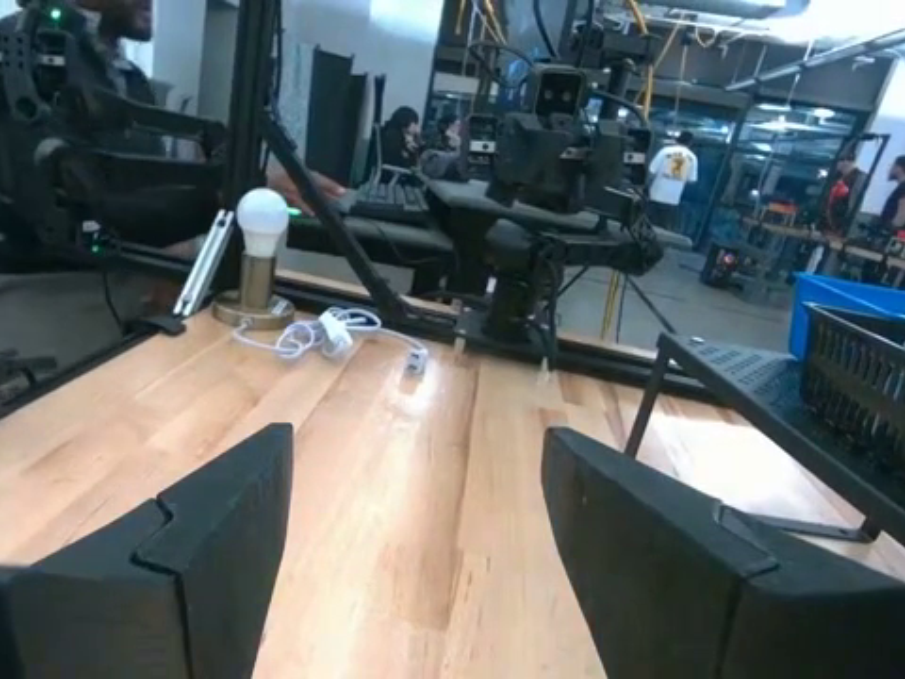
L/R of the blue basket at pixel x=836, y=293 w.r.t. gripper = right
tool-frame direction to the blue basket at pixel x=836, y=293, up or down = down
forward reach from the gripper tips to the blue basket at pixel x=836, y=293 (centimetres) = 31.5
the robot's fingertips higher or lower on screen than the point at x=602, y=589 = higher
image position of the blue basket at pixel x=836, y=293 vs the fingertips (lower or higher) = higher
